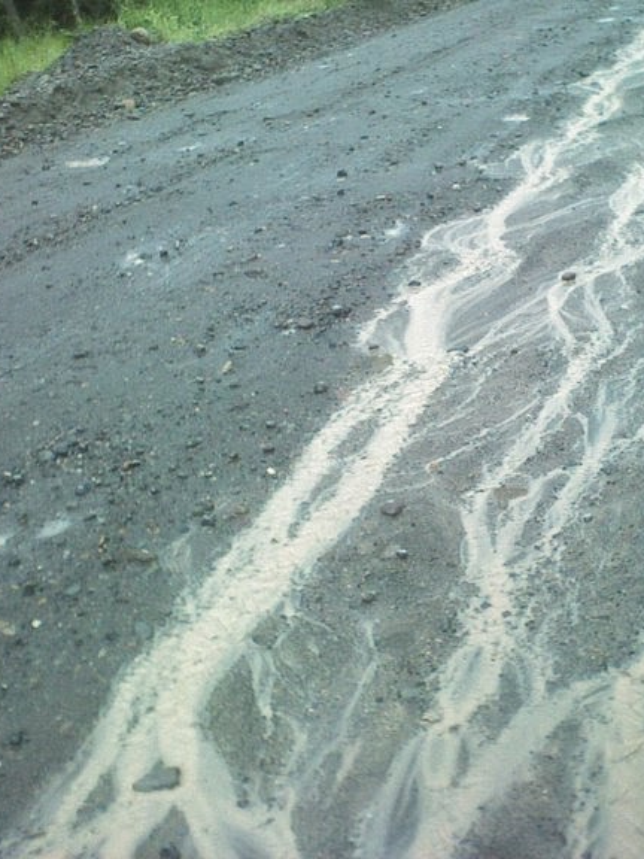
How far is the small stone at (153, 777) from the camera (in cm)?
260.7
